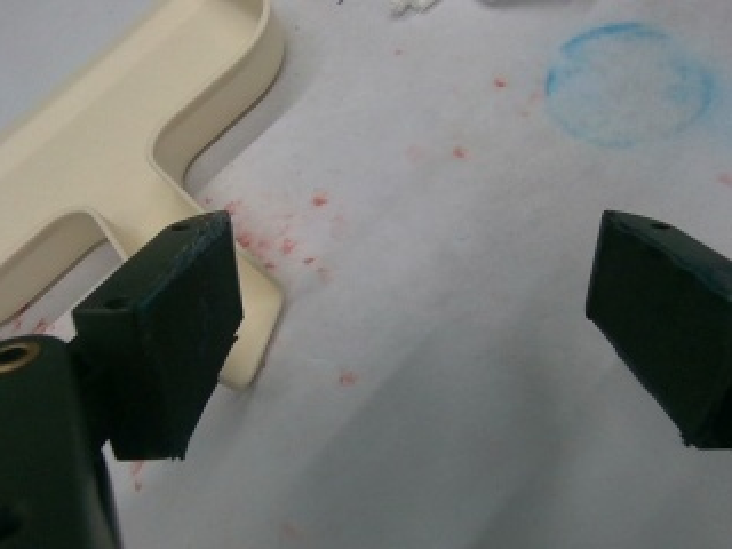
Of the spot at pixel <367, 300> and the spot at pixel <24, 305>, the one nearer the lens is the spot at pixel <367, 300>.
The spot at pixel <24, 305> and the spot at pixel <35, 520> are 147 millimetres apart.
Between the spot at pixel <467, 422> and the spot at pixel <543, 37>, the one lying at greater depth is the spot at pixel <543, 37>.
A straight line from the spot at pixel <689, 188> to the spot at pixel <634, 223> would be 49 millimetres long.
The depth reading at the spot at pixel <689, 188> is 123 millimetres.
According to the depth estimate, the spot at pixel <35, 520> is 49 millimetres from the camera.
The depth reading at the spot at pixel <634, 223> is 89 millimetres.
